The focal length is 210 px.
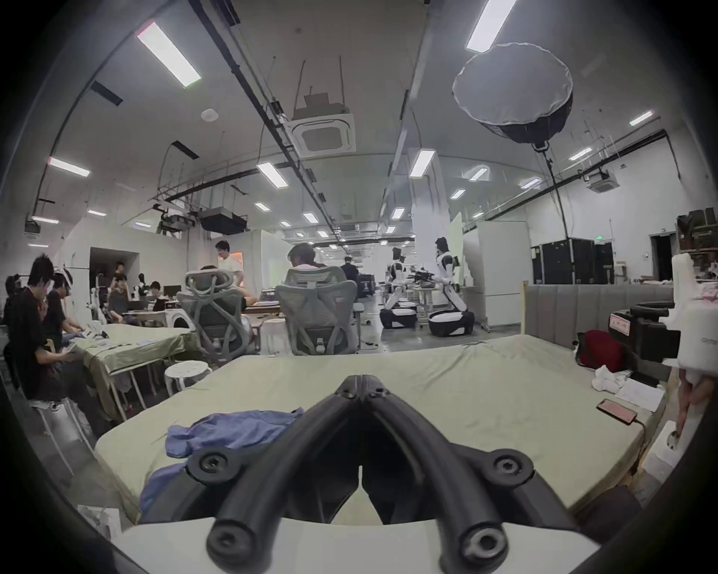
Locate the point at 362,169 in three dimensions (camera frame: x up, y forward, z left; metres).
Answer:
(4.197, 6.804, -0.090)

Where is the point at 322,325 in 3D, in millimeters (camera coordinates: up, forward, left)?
(-244, 1348, 242)

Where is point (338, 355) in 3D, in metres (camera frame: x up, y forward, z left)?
(-0.417, 1.251, 0.126)

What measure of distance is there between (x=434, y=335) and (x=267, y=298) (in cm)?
248.1

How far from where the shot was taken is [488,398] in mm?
601

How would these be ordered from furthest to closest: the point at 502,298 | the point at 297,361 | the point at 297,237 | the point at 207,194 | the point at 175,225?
the point at 297,237 → the point at 207,194 → the point at 175,225 → the point at 502,298 → the point at 297,361

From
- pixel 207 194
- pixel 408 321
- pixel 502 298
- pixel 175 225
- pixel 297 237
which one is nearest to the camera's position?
pixel 502 298

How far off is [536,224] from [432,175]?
4.273 meters

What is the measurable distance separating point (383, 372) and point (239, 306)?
1.167 meters

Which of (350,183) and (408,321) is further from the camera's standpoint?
(350,183)

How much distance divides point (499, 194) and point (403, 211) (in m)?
4.430

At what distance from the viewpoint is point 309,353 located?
1387mm

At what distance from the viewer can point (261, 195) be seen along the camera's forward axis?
7514mm

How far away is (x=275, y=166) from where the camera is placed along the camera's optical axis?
12.266 ft

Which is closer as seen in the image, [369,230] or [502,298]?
[502,298]

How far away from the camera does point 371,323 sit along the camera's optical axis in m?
4.555

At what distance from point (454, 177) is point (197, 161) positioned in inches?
348.29

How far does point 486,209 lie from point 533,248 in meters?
5.143

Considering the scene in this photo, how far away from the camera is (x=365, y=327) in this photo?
168.82 inches

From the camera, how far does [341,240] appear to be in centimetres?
884.1

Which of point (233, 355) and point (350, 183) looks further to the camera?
point (350, 183)

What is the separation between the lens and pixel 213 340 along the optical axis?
4.496 feet

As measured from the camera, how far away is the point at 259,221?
784.5 cm
